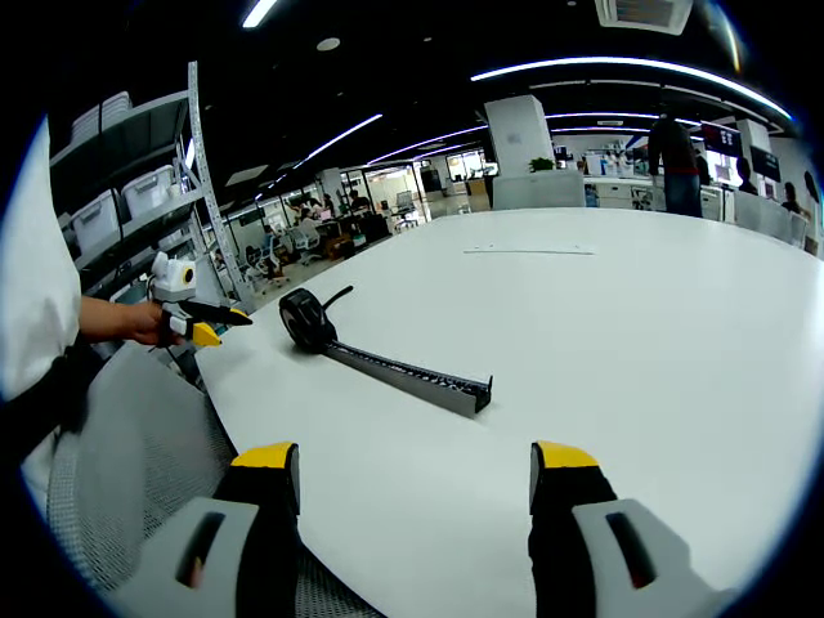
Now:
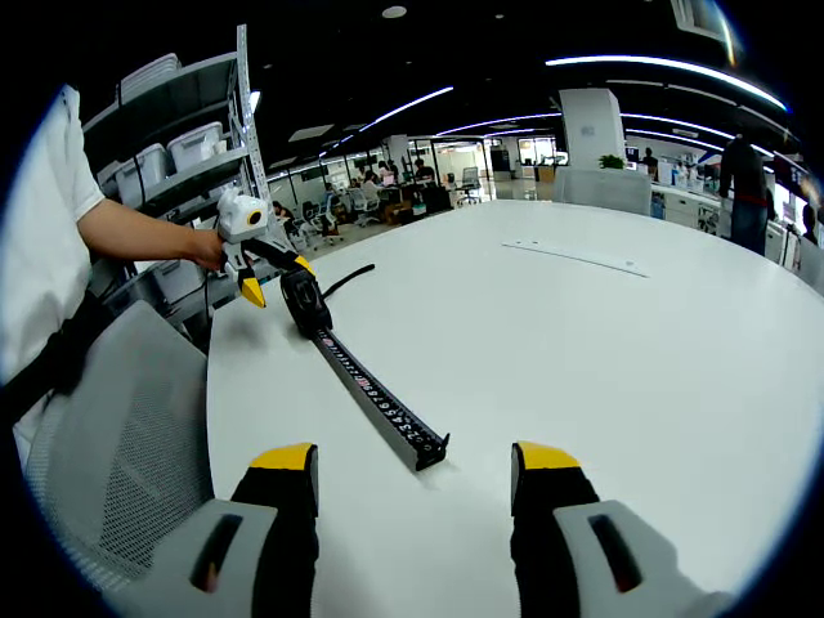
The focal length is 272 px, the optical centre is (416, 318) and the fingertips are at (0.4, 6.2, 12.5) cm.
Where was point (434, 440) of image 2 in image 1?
[478, 387]
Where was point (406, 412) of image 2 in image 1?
[446, 377]
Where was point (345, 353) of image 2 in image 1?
[366, 355]
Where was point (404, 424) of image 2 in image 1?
[449, 385]
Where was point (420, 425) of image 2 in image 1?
[463, 381]
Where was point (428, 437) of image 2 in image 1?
[472, 386]
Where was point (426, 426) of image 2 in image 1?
[469, 380]
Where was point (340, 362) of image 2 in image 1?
[366, 362]
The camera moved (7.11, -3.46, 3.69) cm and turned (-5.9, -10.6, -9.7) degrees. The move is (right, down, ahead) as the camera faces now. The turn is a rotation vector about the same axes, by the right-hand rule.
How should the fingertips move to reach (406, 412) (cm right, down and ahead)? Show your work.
Match in image 1: (446, 377)
Lens distortion: small
Without the rotation = (446, 377) rotated by (5.9, 10.6, 9.7) degrees = (489, 358)
Disparity in x = 489 - 406 = 83 px
Pixels from centre = 489 - 416 = 73 px
Depth = (focal length * move right - pixels from centre * move ahead) / disparity = (272 * 7.11 - 73 * 3.69) / 83 = (1933.92 - 269.37) / 83 = 1664.55 / 83 = 20.1 cm
Right of the camera ≈ -0.8 cm
Down from the camera ≈ 7.2 cm
From the fingertips = (right, down, depth) - fingertips = (-0.8, 7.2, 20.1) - (0.4, 6.2, 12.5) = (-1.2, 1.0, 7.6) cm
Between the fingers? no
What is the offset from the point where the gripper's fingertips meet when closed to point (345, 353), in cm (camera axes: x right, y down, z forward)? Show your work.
Match in image 1: (366, 355)
Lens distortion: small
Without the rotation = (366, 355) rotated by (5.9, 10.6, 9.7) degrees = (414, 322)
Disparity in x = 414 - 345 = 69 px
Pixels from centre = 414 - 416 = -2 px
Depth = (focal length * move right - pixels from centre * move ahead) / disparity = (272 * 7.11 - (-2) * 3.69) / 69 = (1933.92 - (-7.38)) / 69 = 1941.3 / 69 = 28.1 cm
Right of the camera ≈ -7.6 cm
Down from the camera ≈ 3.7 cm
From the fingertips = (right, down, depth) - fingertips = (-7.6, 3.7, 28.1) - (0.4, 6.2, 12.5) = (-8.0, -2.5, 15.6) cm
Between the fingers? no
